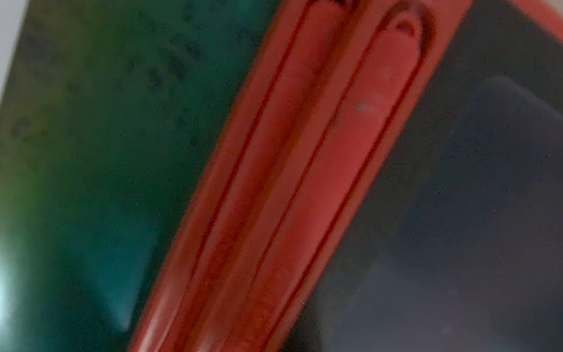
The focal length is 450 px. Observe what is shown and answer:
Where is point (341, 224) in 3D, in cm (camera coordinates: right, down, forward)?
(1.1, 0.9, 8.6)

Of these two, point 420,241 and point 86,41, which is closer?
point 86,41

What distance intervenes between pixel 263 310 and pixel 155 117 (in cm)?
4.0

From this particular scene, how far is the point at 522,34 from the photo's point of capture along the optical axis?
0.09 m

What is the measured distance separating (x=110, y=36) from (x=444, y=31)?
0.06 metres

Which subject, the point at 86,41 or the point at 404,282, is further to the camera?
the point at 404,282

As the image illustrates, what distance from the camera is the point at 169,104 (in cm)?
8.2

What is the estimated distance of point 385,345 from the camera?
100mm

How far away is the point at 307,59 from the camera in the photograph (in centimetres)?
8.1

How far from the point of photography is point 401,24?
8.2cm

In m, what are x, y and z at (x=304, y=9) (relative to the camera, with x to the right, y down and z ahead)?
(0.003, -0.025, 0.080)

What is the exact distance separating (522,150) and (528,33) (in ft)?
0.07

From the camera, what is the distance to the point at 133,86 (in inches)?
3.08

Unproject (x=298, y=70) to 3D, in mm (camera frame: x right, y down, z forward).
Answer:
(2, -16, 81)

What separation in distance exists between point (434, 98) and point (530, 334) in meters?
0.06

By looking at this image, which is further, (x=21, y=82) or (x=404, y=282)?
(x=404, y=282)

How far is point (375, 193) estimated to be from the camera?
0.287 ft

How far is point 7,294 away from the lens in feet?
0.26

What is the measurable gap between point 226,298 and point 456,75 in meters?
0.06

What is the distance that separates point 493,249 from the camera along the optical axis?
0.10m
